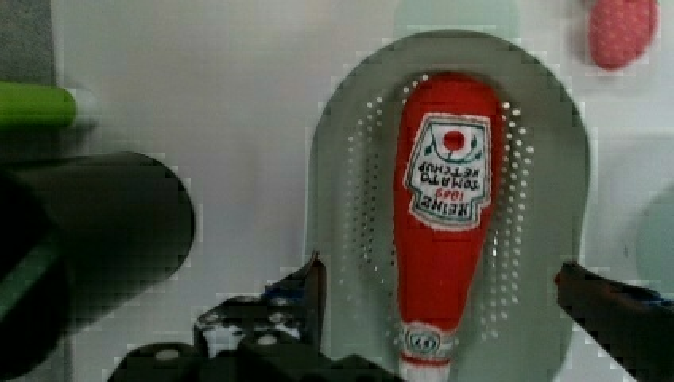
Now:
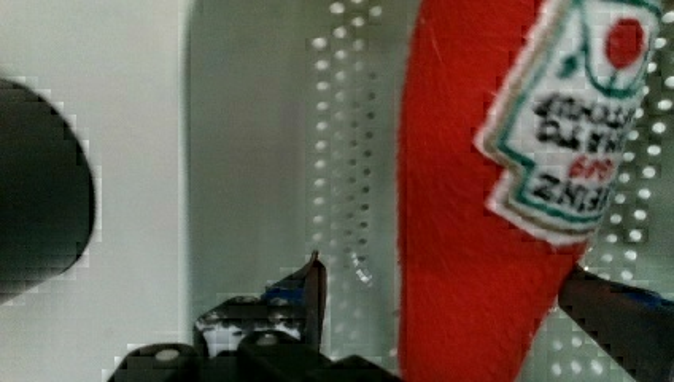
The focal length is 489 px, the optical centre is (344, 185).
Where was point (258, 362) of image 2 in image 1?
on the gripper
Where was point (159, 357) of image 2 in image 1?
on the gripper
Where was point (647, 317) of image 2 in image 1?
on the gripper
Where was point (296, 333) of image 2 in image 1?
on the gripper
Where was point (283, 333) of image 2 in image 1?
on the gripper
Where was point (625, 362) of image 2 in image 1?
on the gripper
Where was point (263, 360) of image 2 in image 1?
on the gripper
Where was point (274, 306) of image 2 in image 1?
on the gripper
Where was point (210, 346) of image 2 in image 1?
on the gripper
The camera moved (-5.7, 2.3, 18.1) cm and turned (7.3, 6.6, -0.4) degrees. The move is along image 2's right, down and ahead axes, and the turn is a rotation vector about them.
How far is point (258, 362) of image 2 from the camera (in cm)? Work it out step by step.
In image 1: it moves with the camera, so can't triangulate
Depth: about 9.5 cm
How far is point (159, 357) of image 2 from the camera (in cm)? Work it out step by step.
In image 1: it moves with the camera, so can't triangulate
Depth: about 9.5 cm
